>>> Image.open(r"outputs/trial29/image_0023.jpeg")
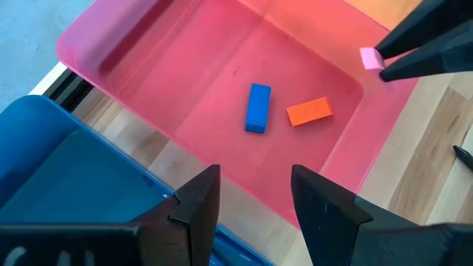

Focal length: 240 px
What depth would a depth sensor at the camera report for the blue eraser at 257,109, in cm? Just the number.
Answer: 24.1
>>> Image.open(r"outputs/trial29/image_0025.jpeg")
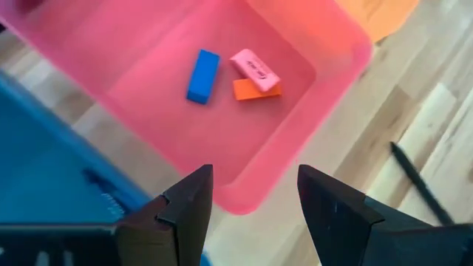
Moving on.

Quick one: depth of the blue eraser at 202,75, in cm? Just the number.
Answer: 22.5
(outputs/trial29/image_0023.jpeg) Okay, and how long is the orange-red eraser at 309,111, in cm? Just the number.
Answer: 4.7
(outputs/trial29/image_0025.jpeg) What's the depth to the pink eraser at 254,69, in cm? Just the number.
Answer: 23.2
